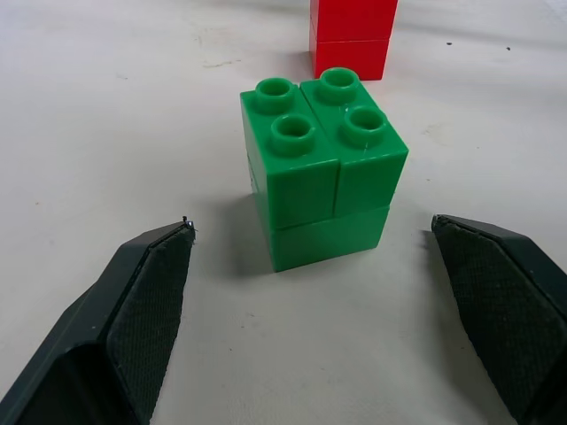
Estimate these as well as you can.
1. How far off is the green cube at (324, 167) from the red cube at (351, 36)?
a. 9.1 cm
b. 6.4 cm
a.
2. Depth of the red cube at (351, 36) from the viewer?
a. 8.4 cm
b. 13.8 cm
b.
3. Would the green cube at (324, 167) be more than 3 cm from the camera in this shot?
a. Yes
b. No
a.
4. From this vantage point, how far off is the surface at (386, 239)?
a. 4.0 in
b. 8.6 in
a.
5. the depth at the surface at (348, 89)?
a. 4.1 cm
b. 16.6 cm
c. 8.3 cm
c.
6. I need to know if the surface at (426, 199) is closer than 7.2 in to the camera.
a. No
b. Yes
b.
